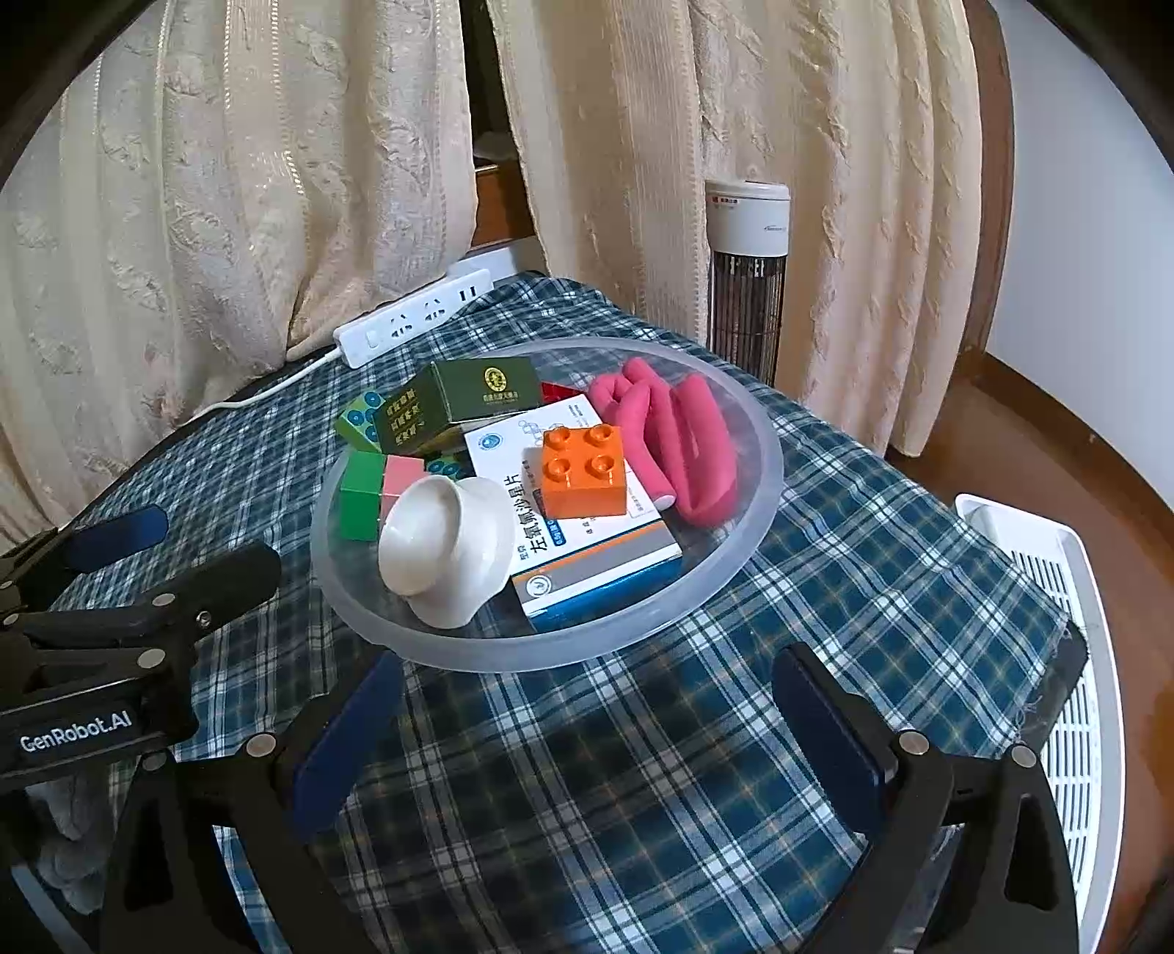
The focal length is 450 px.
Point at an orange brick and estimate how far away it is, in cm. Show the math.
Position in the image: (585, 472)
Endpoints: (575, 428), (581, 518)
Size in the image = sqrt((581 - 575)^2 + (518 - 428)^2) = 90 px
Actual size: about 3.6 cm
Distance = focal length * actual size / size in the image = 450 * 3.6 / 90 = 18.0 cm
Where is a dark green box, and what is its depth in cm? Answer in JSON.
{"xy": [456, 404], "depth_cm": 18.5}
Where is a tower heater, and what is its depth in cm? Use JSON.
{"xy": [748, 279], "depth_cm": 51.8}
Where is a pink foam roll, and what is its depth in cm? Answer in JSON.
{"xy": [682, 439], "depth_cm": 20.3}
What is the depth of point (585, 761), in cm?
13.5
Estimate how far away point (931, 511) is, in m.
0.184
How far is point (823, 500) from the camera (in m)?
0.200
